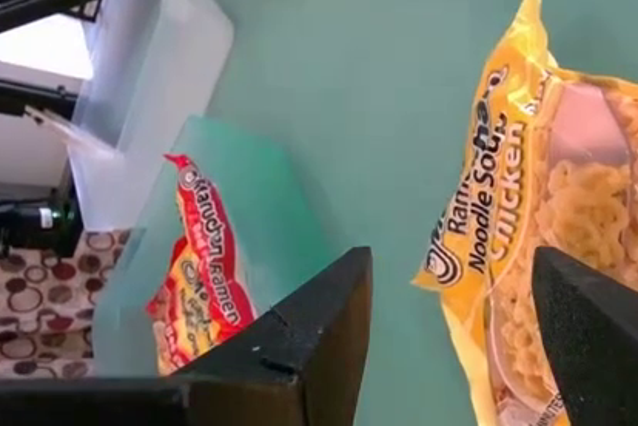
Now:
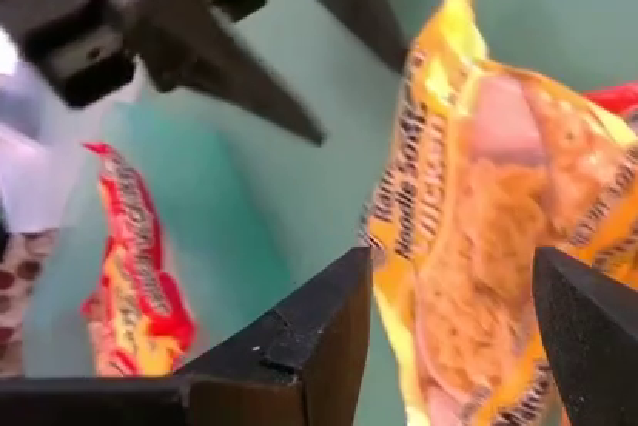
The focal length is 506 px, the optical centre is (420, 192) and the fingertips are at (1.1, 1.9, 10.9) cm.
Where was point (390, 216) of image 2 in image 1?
[465, 228]
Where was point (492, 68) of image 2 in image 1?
[570, 77]
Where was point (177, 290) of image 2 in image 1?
[246, 300]
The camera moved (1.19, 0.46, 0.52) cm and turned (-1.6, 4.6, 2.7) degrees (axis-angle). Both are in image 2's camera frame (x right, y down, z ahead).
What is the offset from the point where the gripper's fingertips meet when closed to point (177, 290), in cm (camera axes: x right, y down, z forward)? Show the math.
In image 1: (246, 300)
Lens distortion: small
With the camera's turn undone = (246, 300) rotated by (1.6, -4.6, -2.7) degrees = (206, 298)
Parallax in x = 206 − 177 = 29 px
Pixels from centre = 206 − 420 = -214 px
Depth = (focal length × move right − pixels from centre × move ahead) ÷ parallax = (506 × 1.19 − (-214) × 0.52) ÷ 29 = (602.14 − (-111.28)) ÷ 29 = 713.42 ÷ 29 = 24.6 cm
Right of the camera = (x − centre x) × depth ÷ focal length = (177 − 420) × 24.6 ÷ 506 = -11.8 cm
Down from the camera = (y − centre y) × depth ÷ focal length = (290 − 192) × 24.6 ÷ 506 = 4.8 cm
From the fingertips = (right, down, depth) − fingertips = (-11.8, 4.8, 24.6) − (1.1, 1.9, 10.9) = (-12.9, 2.9, 13.7) cm
Between the fingers? no
